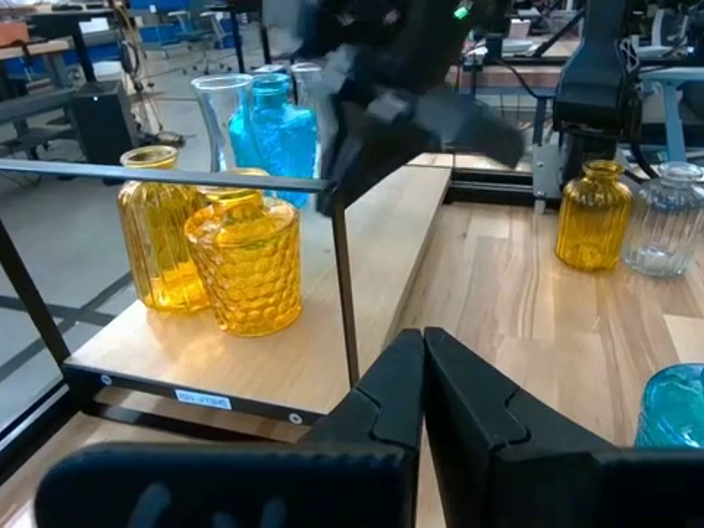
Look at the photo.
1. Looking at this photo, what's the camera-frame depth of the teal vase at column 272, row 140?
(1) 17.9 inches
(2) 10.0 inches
(1)
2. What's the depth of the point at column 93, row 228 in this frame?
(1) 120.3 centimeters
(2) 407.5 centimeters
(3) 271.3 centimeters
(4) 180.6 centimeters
(3)
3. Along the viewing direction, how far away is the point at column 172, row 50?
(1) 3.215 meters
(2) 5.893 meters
(2)
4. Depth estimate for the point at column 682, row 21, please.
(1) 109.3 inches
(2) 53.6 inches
(2)
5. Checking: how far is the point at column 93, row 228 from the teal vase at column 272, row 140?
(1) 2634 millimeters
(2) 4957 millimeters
(1)
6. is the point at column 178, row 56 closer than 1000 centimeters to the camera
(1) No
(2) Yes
(2)
